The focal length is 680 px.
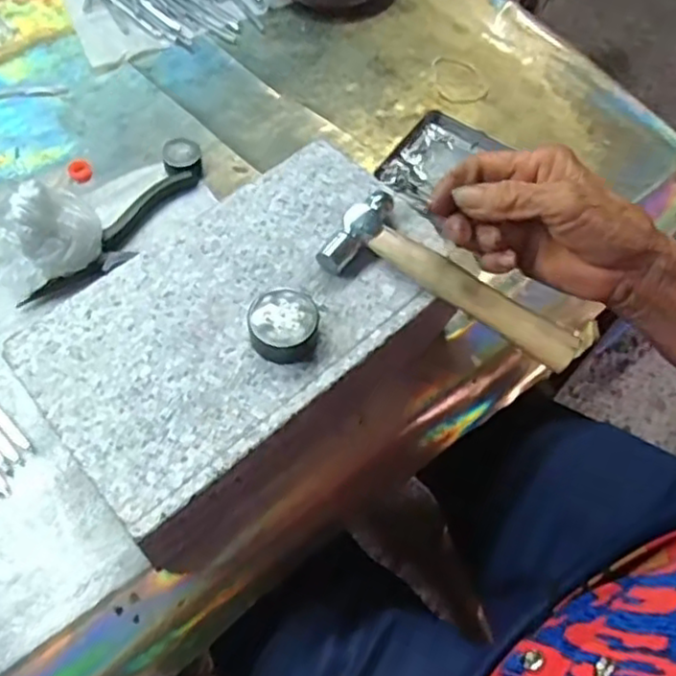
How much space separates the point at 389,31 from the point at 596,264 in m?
0.39

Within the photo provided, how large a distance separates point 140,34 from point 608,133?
432 millimetres

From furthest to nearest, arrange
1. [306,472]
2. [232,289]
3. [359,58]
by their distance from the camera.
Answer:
1. [359,58]
2. [306,472]
3. [232,289]

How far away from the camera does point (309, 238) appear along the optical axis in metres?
0.42

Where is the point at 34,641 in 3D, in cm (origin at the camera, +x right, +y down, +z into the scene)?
(-16.5, 16.5, 37.4)

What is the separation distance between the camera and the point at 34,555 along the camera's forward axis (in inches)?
15.62

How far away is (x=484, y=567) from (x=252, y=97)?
1.384 ft

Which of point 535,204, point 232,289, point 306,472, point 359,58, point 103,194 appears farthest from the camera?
point 359,58

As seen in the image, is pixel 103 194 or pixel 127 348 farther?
pixel 103 194

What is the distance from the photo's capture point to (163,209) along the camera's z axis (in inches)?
20.57

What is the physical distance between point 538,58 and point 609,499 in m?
0.39

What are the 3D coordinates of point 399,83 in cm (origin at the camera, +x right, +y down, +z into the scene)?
(5.4, -22.6, 59.7)

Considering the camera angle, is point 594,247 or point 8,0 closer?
point 594,247

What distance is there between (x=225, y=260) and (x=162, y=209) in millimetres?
142

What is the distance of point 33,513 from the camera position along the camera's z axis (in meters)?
0.41

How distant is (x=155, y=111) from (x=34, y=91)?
0.373ft

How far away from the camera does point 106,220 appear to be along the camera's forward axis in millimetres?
511

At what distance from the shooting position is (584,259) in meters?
0.36

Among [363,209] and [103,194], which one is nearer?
[363,209]

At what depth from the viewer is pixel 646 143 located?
0.56m

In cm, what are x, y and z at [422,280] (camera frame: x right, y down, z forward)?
(4.9, -3.4, 39.7)

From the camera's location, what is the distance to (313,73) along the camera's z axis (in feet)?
1.98

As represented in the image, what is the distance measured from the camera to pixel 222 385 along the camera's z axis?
0.37 metres
